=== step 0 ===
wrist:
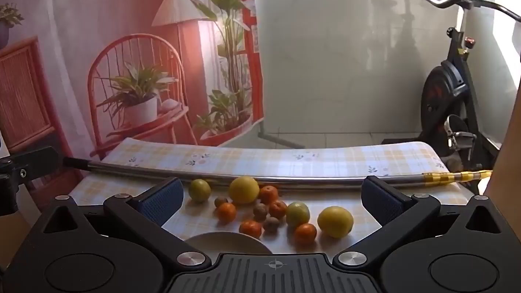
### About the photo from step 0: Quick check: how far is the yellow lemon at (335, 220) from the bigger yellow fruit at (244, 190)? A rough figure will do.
188 mm

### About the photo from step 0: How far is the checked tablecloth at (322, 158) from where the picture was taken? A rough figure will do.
671 mm

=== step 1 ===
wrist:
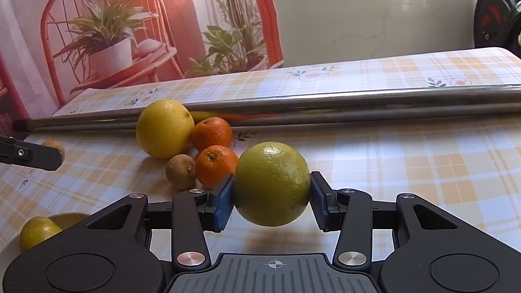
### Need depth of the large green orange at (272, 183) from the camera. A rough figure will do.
118 mm

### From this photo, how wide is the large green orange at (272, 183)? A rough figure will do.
35 mm

